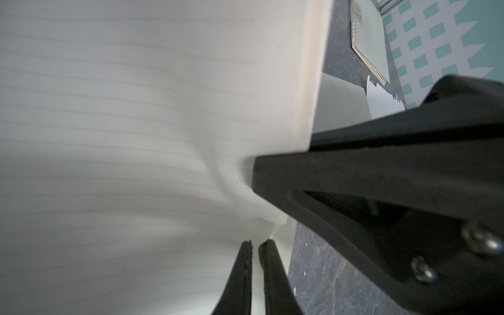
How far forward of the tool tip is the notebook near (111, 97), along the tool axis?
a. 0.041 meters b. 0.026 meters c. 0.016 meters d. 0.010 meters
a

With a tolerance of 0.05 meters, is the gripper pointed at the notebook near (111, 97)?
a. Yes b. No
b

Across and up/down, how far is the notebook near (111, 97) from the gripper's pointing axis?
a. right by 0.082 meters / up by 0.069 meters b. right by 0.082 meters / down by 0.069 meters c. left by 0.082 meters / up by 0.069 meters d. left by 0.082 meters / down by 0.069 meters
c

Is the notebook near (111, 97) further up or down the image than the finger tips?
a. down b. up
b

